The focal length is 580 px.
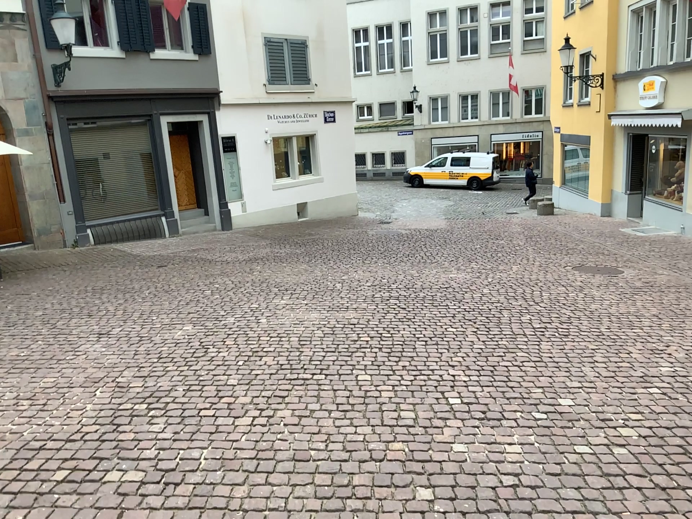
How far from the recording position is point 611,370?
14.7 feet

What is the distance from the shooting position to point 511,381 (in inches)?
167

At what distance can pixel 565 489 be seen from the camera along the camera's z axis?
9.08 ft

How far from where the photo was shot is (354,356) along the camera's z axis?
15.9 feet

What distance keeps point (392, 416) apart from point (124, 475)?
1.58m

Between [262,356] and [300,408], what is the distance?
3.89 ft

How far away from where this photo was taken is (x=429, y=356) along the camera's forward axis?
4.88m

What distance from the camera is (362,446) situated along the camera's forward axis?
10.5ft

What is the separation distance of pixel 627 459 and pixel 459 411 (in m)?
0.99

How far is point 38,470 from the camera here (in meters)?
2.90

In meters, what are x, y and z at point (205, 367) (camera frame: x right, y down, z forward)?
(-1.06, 0.85, 4.54)

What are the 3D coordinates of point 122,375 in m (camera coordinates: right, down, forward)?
(-1.65, 0.88, 4.35)

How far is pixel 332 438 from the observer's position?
330 centimetres

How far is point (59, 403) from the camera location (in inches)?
149

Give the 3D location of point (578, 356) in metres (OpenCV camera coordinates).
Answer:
(2.00, 0.81, 4.83)

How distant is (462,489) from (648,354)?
291cm
